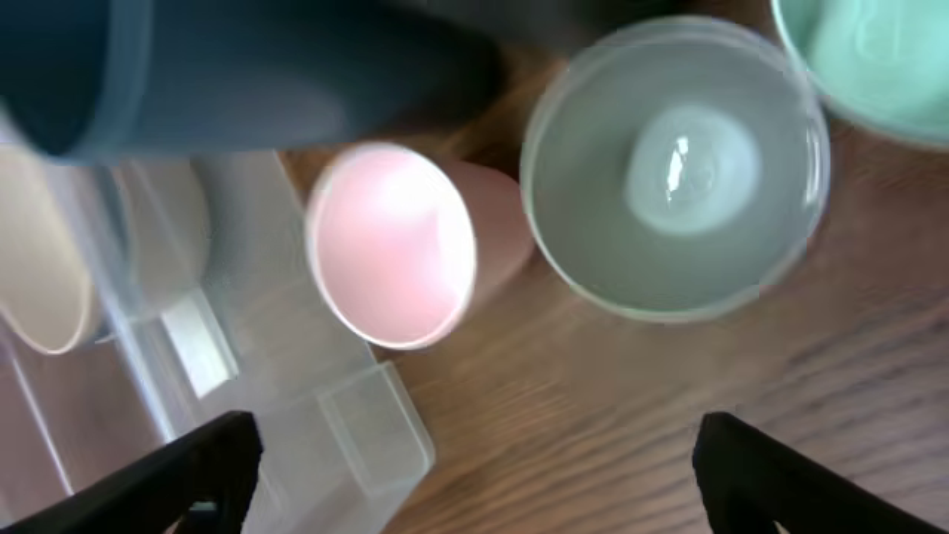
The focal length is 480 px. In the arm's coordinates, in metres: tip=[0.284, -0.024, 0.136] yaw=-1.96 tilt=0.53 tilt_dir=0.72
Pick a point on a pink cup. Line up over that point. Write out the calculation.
Pink cup: pixel (420, 242)
Where the gripper would land: (620, 285)
Error right in the image ≈ -0.087 m
Error up in the image ≈ 0.018 m
Image right, in the arm's axes = (cos(yaw), sin(yaw)) = (cos(-1.96), sin(-1.96)) = (-0.379, -0.925)
Image up, in the arm's axes = (-sin(yaw), cos(yaw)) = (0.925, -0.379)
Move = error right × image right + error up × image up = -0.087 × (-0.379, -0.925) + 0.018 × (0.925, -0.379) = (0.050, 0.074) m
New position = tip + move = (0.284, -0.024) + (0.050, 0.074) = (0.334, 0.050) m
Length of the move = √(0.050² + 0.074²) = 0.089 m
Lined up before moving (within 0.02 m)? 0.089 ≥ 0.02, so no
